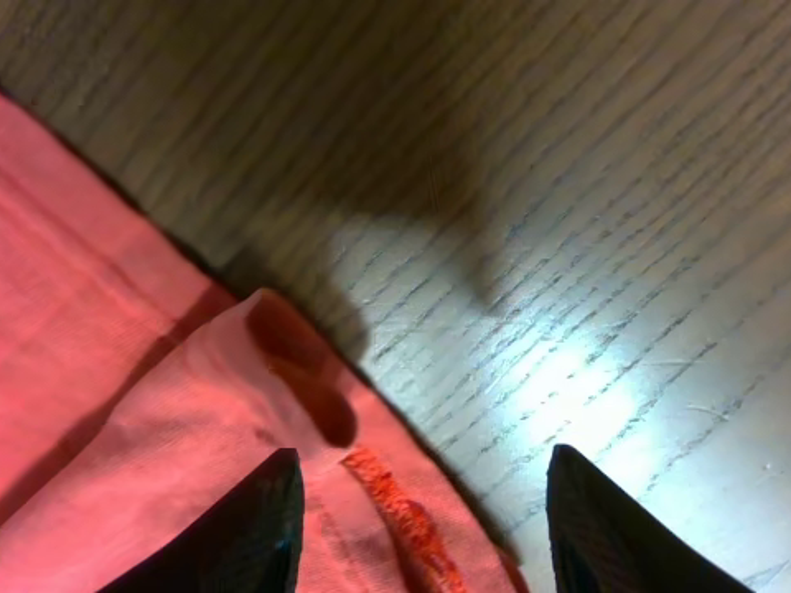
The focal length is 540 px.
How big is the gap between the gripper tips and the red cloth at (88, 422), in millimeters? Return JSON.

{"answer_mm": 86}

